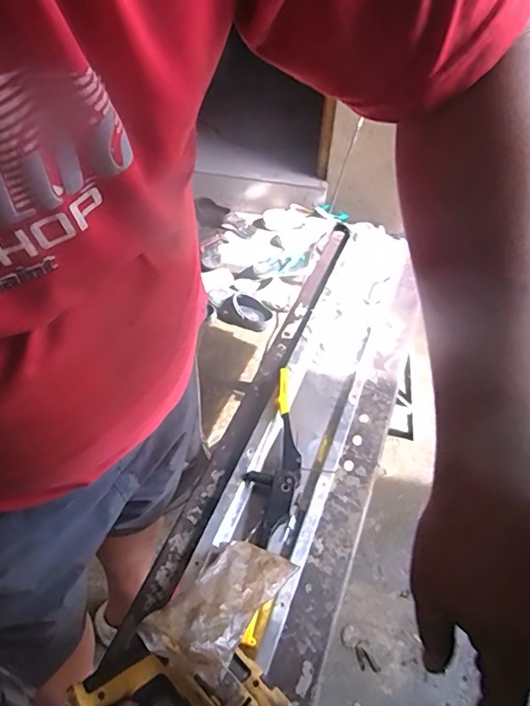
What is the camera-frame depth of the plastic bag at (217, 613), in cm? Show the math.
Opposite edges: (253, 544), (171, 665)
Actual size across the line of sight ~ 18.4 cm
Apparent size = sqrt((253 - 171)**2 + (665 - 544)**2) = 146 px
Focal length ~ 500 px
Distance from the camera = focal length * actual size / apparent size = 500 * 18.4 / 146 = 63.0 cm
